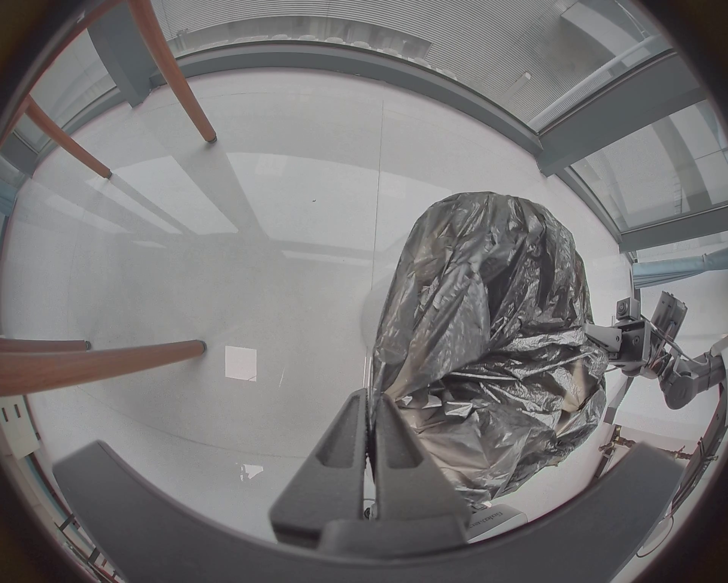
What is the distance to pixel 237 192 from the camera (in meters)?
0.282

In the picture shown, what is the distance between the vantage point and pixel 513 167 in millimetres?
452

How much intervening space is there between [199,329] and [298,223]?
242mm

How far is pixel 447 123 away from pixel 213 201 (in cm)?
57.8

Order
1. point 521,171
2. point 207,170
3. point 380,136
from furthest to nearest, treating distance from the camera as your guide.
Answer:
point 521,171 > point 380,136 > point 207,170

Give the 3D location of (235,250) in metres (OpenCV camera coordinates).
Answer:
(-0.209, -0.066, 0.281)

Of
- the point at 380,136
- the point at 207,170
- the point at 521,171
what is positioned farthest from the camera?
the point at 521,171

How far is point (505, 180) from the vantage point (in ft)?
1.422

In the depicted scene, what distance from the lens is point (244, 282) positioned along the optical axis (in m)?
0.284

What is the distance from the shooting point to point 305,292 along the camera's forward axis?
306 millimetres

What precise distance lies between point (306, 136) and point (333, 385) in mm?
457

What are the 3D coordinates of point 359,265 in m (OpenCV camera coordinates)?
(-0.009, -0.042, 0.327)

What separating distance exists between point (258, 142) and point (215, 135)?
0.096 metres

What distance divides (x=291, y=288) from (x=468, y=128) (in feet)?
2.052

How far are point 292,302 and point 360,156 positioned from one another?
0.298m

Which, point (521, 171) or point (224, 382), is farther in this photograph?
point (521, 171)

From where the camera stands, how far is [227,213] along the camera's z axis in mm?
278

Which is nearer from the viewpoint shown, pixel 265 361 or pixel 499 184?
pixel 265 361

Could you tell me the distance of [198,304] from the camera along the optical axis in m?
0.263

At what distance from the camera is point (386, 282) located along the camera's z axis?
33.7cm

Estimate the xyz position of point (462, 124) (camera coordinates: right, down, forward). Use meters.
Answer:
(0.275, -0.469, 0.413)

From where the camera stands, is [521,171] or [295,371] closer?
[295,371]

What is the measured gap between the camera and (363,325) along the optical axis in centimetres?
32.4
